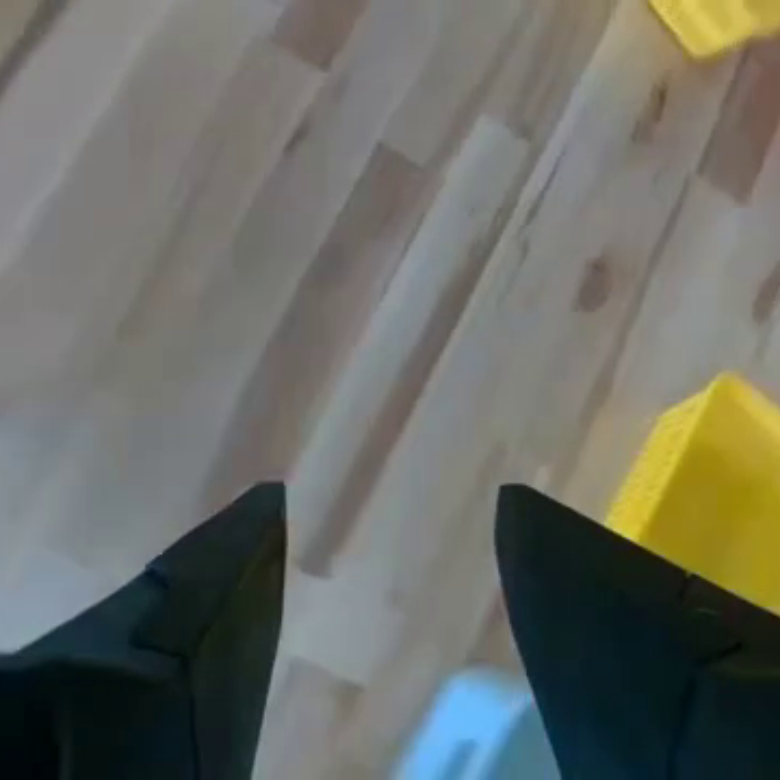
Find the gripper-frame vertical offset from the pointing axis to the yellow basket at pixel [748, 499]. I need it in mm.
147 mm down
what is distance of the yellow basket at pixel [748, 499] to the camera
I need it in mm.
422 mm
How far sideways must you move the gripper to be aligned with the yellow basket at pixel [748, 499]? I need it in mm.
236 mm right
